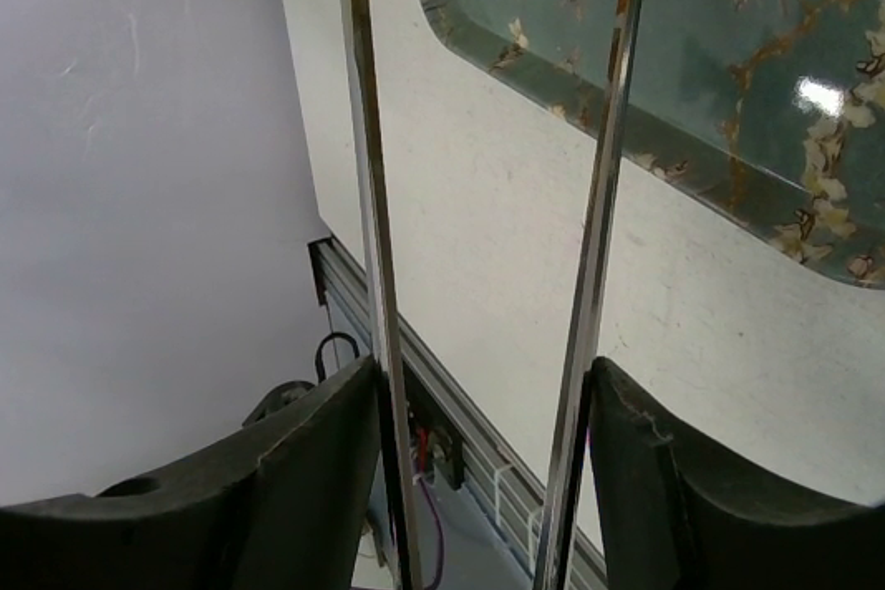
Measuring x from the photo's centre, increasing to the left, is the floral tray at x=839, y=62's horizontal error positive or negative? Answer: negative
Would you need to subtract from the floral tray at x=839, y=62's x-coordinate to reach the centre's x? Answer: yes
